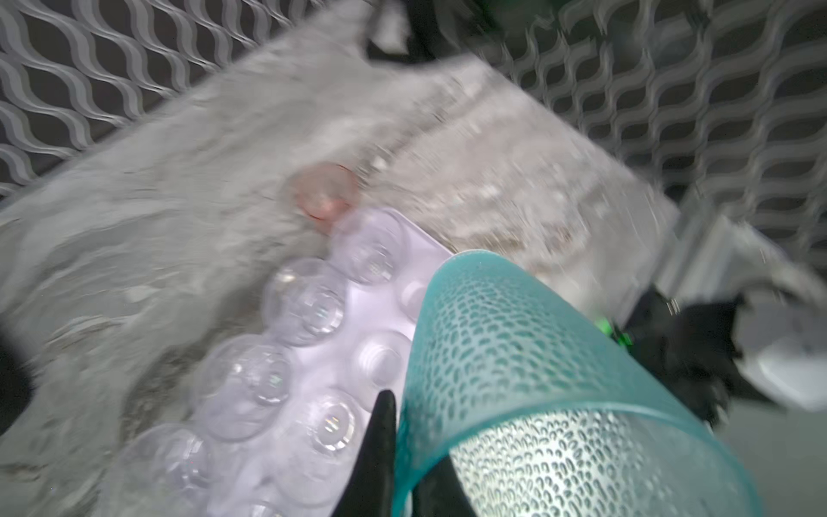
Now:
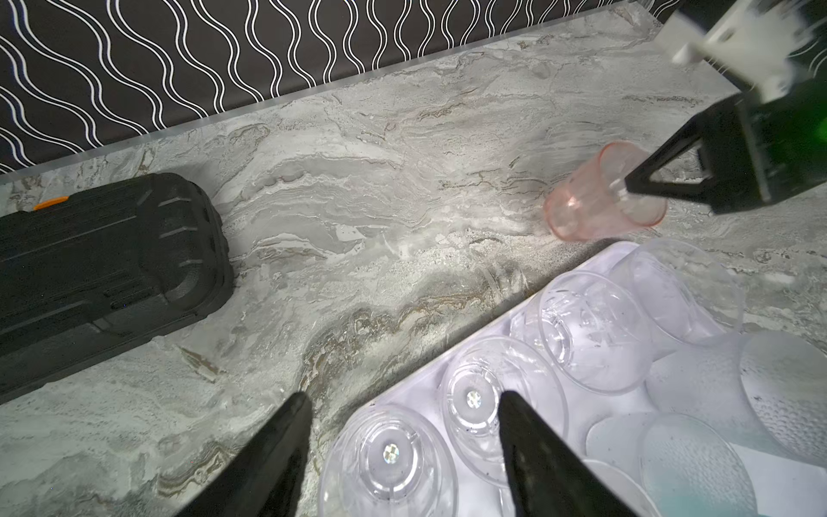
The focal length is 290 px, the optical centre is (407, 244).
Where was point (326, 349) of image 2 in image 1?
[143, 400]
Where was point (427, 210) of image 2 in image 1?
[213, 241]
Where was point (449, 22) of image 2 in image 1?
[199, 50]
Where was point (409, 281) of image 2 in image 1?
[207, 310]
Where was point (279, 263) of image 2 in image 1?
[76, 347]
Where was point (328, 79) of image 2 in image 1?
[87, 143]
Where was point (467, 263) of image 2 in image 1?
[257, 274]
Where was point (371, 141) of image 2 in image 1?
[144, 197]
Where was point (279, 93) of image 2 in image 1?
[37, 174]
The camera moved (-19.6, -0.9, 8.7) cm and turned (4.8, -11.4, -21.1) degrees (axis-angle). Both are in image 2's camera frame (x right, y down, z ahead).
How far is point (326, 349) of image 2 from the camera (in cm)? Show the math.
Same point in image 1: (143, 400)
Lens distortion: small, but non-square pixels can throw off triangulation
Depth ≈ 28.8 cm
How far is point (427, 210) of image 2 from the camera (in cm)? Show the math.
Same point in image 1: (213, 241)
Lens distortion: small
Corrected for the turn = (213, 241) rotated by (-4.8, 11.4, 21.1) degrees = (295, 211)
Shift in x = 295 - 427 = -132 px
Pixels from centre = 295 - 407 = -112 px
Depth = (focal length * move right - pixels from centre * move ahead) / shift = (290 * (-19.6) - (-112) * 8.7) / (-132) = (-5684 - (-974.4)) / (-132) = -4709.6 / (-132) = 35.7 cm
